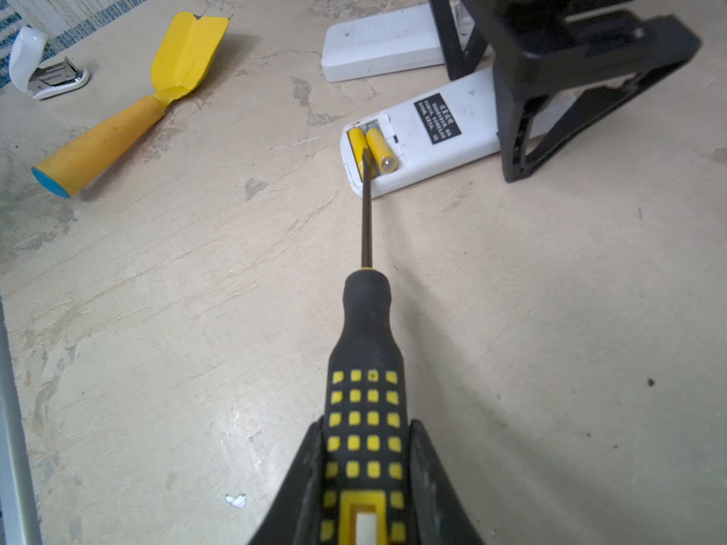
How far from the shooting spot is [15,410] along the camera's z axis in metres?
0.174

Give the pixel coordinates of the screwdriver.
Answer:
[364,330]

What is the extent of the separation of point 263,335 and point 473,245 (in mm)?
121

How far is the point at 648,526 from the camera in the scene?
0.357ft

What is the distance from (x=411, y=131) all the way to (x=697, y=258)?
5.93 inches

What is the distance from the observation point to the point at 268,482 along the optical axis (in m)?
0.136

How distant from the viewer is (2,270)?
0.224 metres

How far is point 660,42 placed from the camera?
101mm

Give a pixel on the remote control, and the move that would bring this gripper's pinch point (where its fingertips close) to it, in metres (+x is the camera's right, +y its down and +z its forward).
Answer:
(442, 136), offset (0.047, -0.122, 0.081)

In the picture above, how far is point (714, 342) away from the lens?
0.419ft

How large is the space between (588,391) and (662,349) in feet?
0.119

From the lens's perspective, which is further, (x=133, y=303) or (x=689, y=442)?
(x=133, y=303)

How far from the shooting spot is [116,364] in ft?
0.572

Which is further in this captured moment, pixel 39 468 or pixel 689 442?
pixel 39 468

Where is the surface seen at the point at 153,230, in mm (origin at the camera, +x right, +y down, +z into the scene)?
(-145, -27, 213)

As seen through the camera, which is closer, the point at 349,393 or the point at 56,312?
the point at 349,393

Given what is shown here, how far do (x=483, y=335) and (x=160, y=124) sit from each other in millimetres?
299

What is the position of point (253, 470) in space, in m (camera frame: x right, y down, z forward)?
(-0.049, 0.083, 0.139)

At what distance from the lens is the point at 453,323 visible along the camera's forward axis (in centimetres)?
15.0
